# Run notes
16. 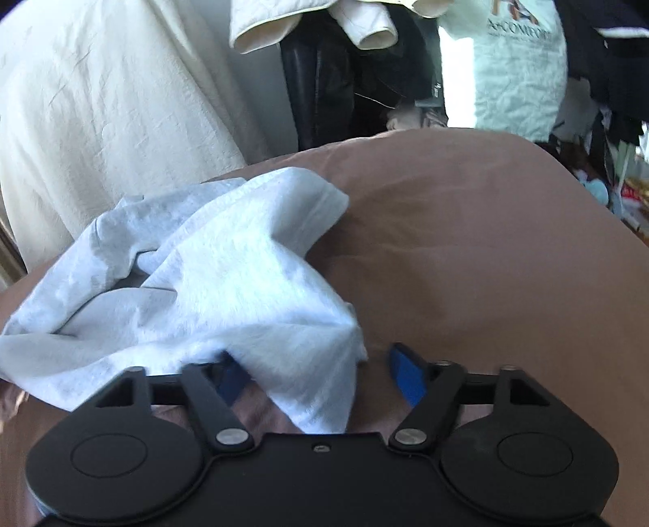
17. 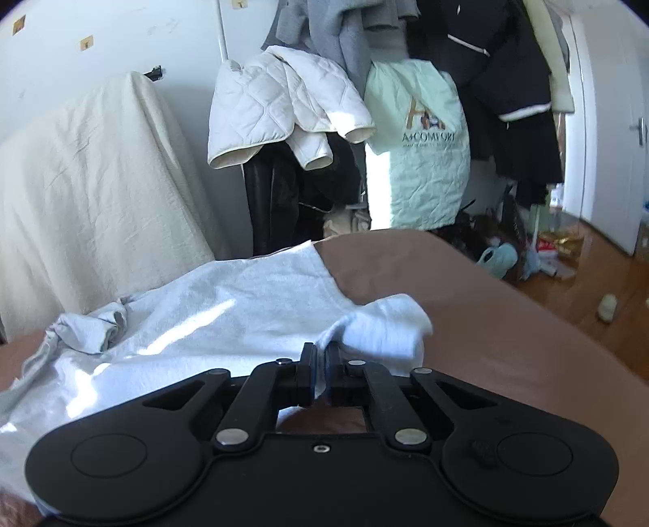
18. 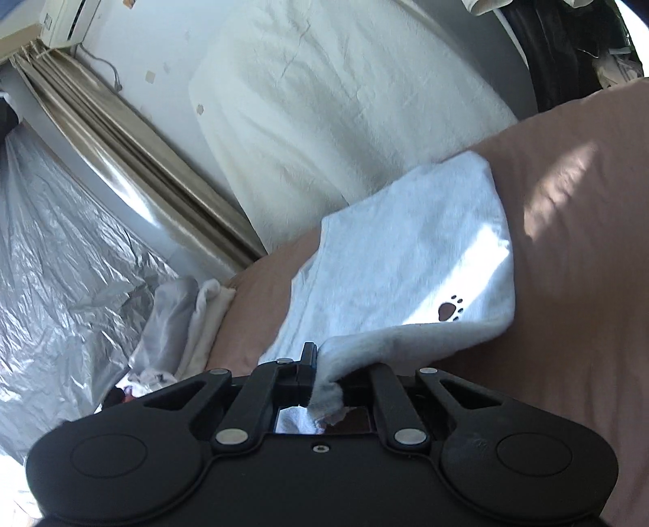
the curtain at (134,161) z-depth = 1.123 meters
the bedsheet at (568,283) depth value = 0.188 meters
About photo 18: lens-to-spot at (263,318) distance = 0.566 meters
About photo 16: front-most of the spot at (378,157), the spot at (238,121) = the spot at (378,157)
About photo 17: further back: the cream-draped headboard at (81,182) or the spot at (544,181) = the spot at (544,181)
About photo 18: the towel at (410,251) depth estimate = 0.345 meters
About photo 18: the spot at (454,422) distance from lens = 0.059 meters
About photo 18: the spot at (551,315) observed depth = 0.188 meters
